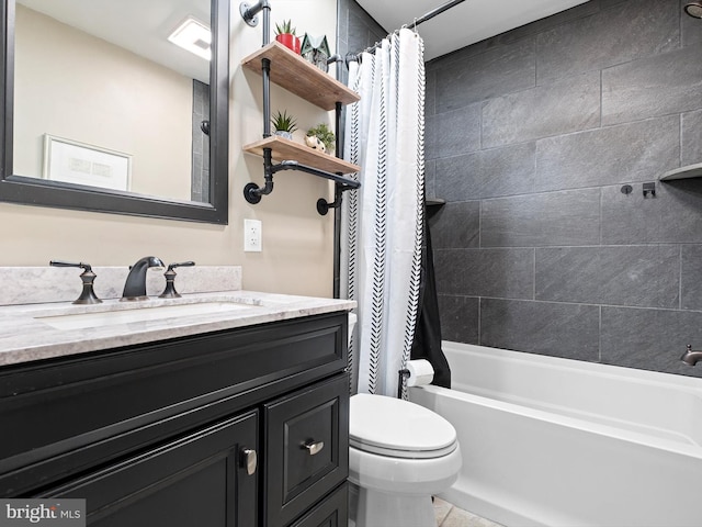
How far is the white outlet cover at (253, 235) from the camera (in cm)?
144.7
